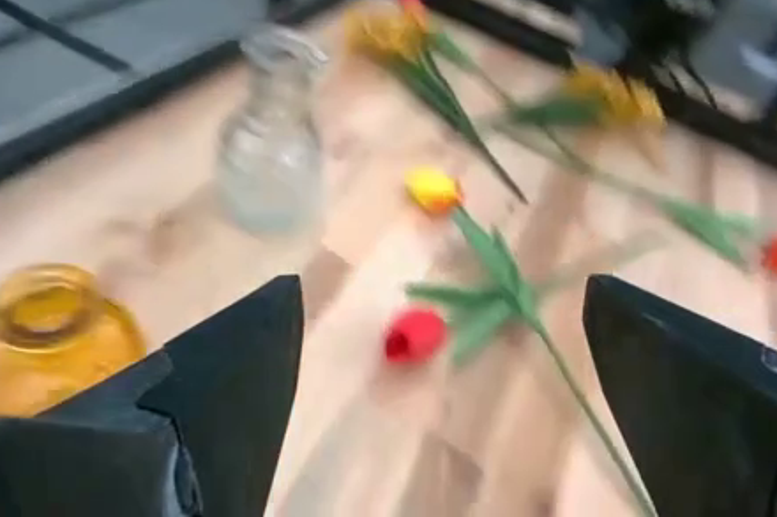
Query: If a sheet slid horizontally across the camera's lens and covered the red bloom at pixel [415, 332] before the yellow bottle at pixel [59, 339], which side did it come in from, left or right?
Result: right
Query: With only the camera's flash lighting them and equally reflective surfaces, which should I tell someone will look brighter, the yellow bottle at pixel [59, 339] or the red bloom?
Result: the yellow bottle
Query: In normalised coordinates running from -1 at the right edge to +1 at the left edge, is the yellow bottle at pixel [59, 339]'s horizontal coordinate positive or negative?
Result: positive
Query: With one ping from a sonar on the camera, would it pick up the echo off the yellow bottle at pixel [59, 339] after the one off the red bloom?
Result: no
